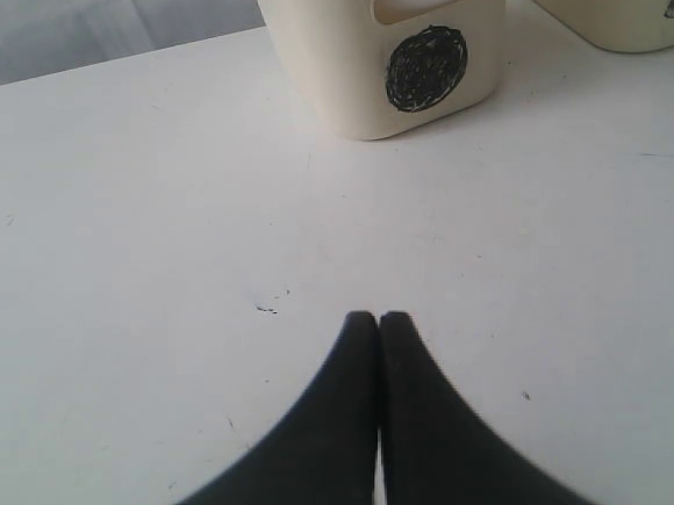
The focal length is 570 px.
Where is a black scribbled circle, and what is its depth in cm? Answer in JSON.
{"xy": [427, 66], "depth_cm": 43.0}
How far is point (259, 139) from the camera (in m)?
0.50
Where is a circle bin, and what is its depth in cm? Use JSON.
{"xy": [380, 69], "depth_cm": 41.7}
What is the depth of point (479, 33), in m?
0.43
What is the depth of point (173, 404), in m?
0.30
